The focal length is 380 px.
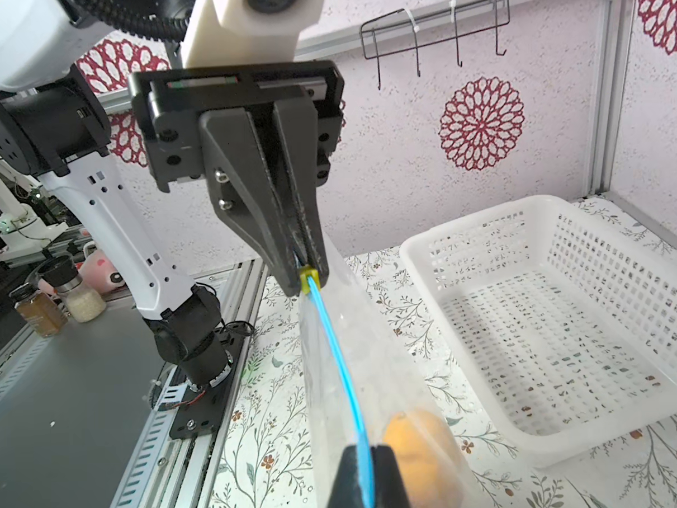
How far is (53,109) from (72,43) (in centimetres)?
12.8

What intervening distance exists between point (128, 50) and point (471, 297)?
0.700 m

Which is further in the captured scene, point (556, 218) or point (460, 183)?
point (460, 183)

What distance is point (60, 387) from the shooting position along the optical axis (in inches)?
27.54

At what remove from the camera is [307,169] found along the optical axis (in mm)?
176

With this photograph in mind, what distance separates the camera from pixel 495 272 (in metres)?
0.599

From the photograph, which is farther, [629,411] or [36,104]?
[36,104]

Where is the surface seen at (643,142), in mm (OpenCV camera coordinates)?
(552, -188, 628)

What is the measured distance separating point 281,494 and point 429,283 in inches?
13.05

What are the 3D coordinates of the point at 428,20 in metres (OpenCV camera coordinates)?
(0.152, -0.364, 0.611)

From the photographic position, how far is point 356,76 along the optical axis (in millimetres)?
679

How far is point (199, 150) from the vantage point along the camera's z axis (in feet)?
0.615

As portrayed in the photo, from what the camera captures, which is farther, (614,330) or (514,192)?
(514,192)

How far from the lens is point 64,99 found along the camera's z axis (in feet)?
1.313

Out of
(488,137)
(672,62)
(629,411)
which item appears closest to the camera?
(629,411)

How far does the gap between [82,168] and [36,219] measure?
3.548ft

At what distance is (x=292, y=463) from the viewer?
45.6 cm

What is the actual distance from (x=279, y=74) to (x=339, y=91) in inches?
1.34

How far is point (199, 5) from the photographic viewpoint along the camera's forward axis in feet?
0.471

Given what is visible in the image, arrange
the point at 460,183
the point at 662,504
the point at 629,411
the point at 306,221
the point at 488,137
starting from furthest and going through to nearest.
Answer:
1. the point at 460,183
2. the point at 488,137
3. the point at 662,504
4. the point at 629,411
5. the point at 306,221

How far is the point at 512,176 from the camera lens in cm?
77.2

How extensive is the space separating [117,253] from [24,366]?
0.499 m

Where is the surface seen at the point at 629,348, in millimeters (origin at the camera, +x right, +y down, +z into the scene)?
(362, 110, 434)
